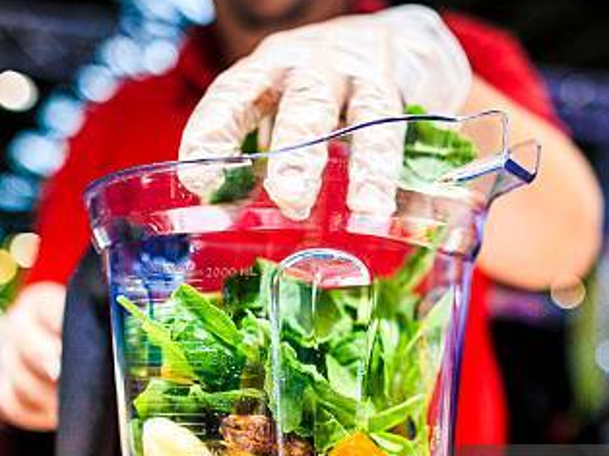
Which of the spot at (326,4) and the spot at (179,334) is the camera farther from?
Options: the spot at (179,334) | the spot at (326,4)
Answer: the spot at (326,4)
depth of the white latex glove near (320,99)
Options: 58 centimetres | 233 centimetres | 116 centimetres
Answer: 58 centimetres
How much distance separates the camera from the spot at (187,321)?
Options: 52 centimetres | 28 centimetres
Answer: 52 centimetres
What's the depth of the blender pitcher near (295,433) in this frame?
Options: 26 centimetres | 52 centimetres
Answer: 52 centimetres
In the actual world, the blender pitcher near (295,433) is how far from the white latex glove near (320,99)?
Options: 32 centimetres | 8 centimetres | 16 centimetres | 4 centimetres
Answer: 16 centimetres
Less than 100 centimetres from the camera: is that where the spot at (231,187) is?
Options: No | Yes
Answer: Yes
Could you tell me how far apart the spot at (187,321) and the spot at (231,187) really are?
Options: 3 centimetres | 6 centimetres
Answer: 6 centimetres
